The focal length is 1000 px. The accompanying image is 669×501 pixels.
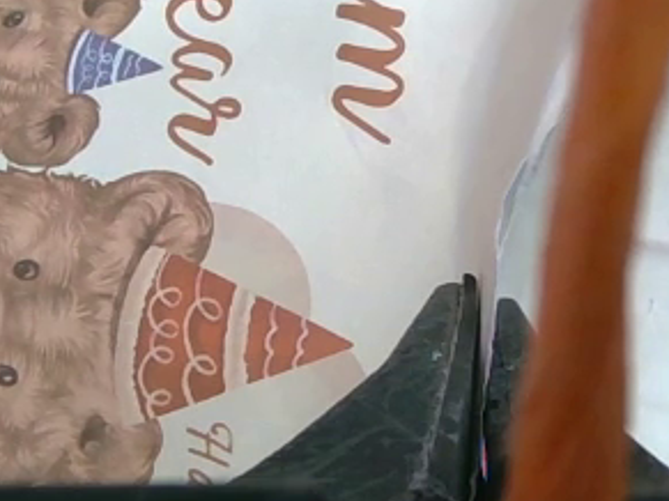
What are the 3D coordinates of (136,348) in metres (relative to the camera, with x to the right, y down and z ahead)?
(-0.054, 0.027, 0.295)

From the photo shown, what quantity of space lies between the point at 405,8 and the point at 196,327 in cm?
11.4

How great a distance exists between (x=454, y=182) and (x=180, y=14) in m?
0.102

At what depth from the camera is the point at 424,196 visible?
11.38 inches

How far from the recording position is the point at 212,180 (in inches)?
11.88

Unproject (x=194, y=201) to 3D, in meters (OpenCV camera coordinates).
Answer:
(-0.040, -0.015, 0.301)

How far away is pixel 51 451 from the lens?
29.3cm

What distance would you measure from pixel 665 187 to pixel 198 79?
148 mm

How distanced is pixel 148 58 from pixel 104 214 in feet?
0.165

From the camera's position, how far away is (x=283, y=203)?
0.972 feet

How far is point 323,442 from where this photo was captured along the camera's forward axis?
0.302 ft

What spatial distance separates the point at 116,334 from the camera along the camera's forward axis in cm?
29.6

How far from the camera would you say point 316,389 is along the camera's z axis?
283mm

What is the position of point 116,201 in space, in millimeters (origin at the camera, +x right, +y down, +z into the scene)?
(-62, -15, 305)

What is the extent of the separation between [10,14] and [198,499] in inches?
12.46

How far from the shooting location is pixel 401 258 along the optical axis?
0.287 metres

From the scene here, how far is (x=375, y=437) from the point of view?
9.2cm
